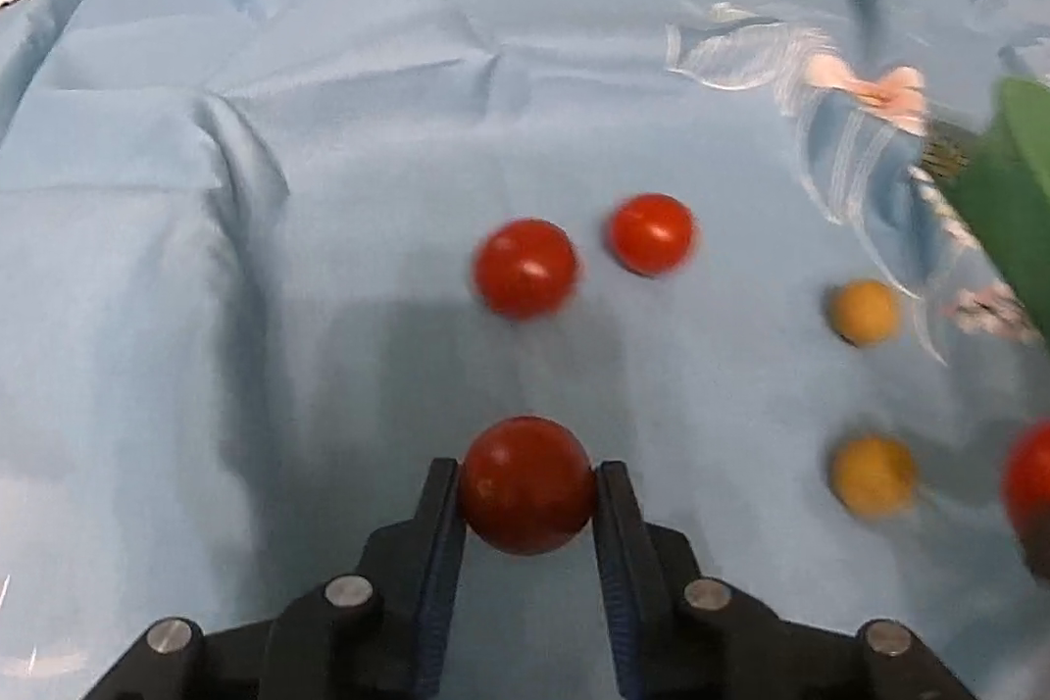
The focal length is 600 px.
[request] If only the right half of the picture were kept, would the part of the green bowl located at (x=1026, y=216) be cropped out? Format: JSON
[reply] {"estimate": "no"}
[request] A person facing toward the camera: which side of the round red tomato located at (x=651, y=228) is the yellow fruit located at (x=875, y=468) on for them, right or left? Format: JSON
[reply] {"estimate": "left"}
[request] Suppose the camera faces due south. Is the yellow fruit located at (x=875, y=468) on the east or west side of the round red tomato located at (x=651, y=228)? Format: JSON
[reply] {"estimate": "west"}
